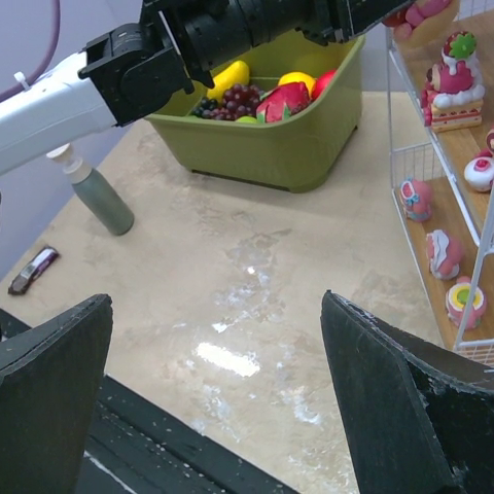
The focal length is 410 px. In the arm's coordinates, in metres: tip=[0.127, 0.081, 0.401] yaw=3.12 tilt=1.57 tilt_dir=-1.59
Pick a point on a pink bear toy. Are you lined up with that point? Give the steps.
Pink bear toy: at (444, 247)
Spot straight below the gripper: (353, 488)
Offset right in the image ≈ 0.162 m
Offset up in the image ≈ 0.227 m
Image right, in the arm's axes = (cos(yaw), sin(yaw)) = (cos(3.12), sin(3.12)) = (-1.000, 0.022)
Image up, in the arm's axes = (-sin(yaw), cos(yaw)) = (-0.022, -1.000)
Move = offset right × image right + offset up × image up = 0.162 × (-1.000, 0.022) + 0.227 × (-0.022, -1.000) = (-0.167, -0.223) m
Goal = tip + move = (0.127, 0.081) + (-0.167, -0.223) = (-0.040, -0.142) m
Distance to move = √((-0.167)² + (-0.223)²) = 0.279 m
Lined up (within 0.02 m)? 0.279 ≥ 0.02, so no
